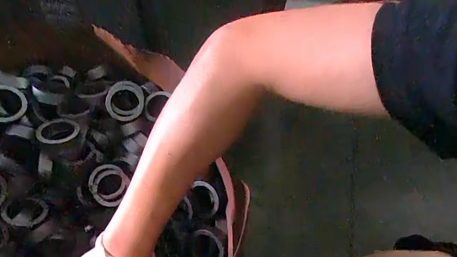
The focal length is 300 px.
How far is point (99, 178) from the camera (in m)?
0.442
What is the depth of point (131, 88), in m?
0.446
